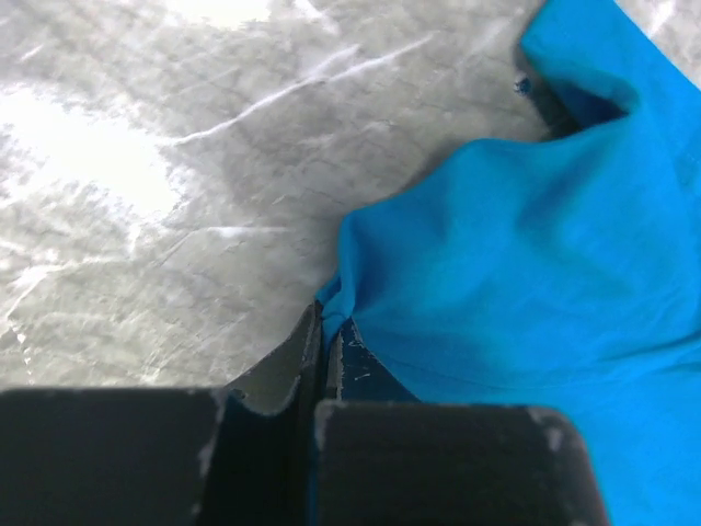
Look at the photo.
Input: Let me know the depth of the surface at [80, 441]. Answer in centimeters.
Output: Approximately 3.1 cm.
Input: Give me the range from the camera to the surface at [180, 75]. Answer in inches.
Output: I'd estimate 4.5 in.
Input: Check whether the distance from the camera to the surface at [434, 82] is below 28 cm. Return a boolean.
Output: True
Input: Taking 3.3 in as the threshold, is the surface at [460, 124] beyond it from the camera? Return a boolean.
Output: True
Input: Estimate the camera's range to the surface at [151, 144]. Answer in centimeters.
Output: I'd say 12.1 cm.
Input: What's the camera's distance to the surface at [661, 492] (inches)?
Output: 8.8 in, roughly.
